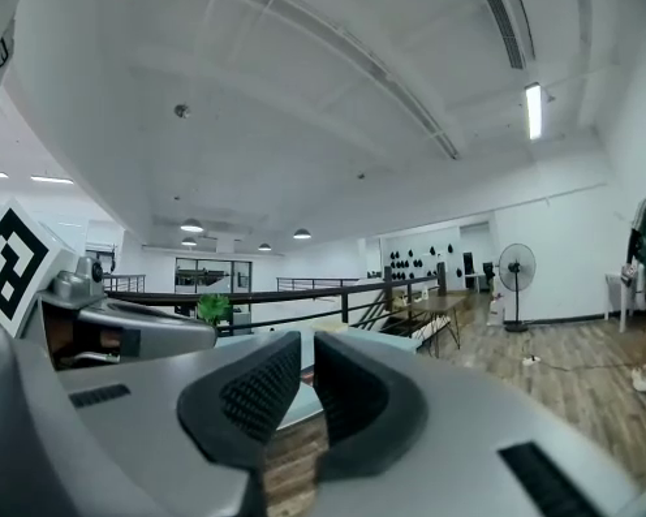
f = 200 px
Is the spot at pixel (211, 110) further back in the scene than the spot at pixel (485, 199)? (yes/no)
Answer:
no
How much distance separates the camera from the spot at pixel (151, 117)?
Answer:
6.0 feet, roughly.
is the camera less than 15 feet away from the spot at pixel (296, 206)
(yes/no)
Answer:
no
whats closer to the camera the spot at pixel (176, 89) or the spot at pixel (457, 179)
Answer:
The spot at pixel (176, 89) is in front.
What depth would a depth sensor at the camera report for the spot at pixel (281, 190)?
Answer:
It's about 15.8 feet away.
